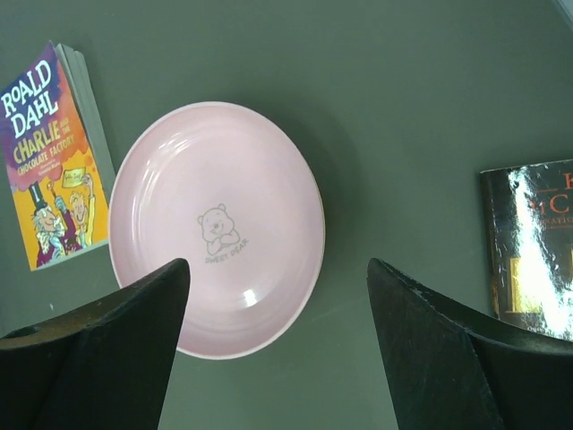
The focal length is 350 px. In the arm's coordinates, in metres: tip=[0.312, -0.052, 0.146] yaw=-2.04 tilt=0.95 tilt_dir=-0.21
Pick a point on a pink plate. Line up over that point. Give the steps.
Pink plate: at (216, 190)
Spot straight below the gripper: (337, 249)
Offset right in the image ~ -0.100 m
Offset up in the image ~ 0.048 m
Image right, in the arm's axes = (cos(yaw), sin(yaw)) = (cos(-2.04), sin(-2.04)) = (-0.452, -0.892)
Image up, in the arm's axes = (-sin(yaw), cos(yaw)) = (0.892, -0.452)
Move = offset right * image right + offset up * image up = -0.100 * (-0.452, -0.892) + 0.048 * (0.892, -0.452) = (0.088, 0.068) m
New position = tip + move = (0.312, -0.052) + (0.088, 0.068) = (0.400, 0.016) m
Distance to move = sqrt(0.088**2 + 0.068**2) = 0.111 m
Lined up to begin with (within 0.02 m)? 0.111 >= 0.02, so no
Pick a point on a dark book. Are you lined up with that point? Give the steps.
Dark book: at (528, 199)
Spot straight below the gripper: (337, 249)
Offset right in the image ~ 0.125 m
Offset up in the image ~ 0.034 m
Image right, in the arm's axes = (cos(yaw), sin(yaw)) = (cos(-2.04), sin(-2.04)) = (-0.452, -0.892)
Image up, in the arm's axes = (-sin(yaw), cos(yaw)) = (0.892, -0.452)
Move = offset right * image right + offset up * image up = 0.125 * (-0.452, -0.892) + 0.034 * (0.892, -0.452) = (-0.026, -0.127) m
New position = tip + move = (0.312, -0.052) + (-0.026, -0.127) = (0.286, -0.179) m
Distance to move = sqrt((-0.026)**2 + (-0.127)**2) = 0.130 m
Lined up (within 0.02 m)? 0.130 >= 0.02, so no
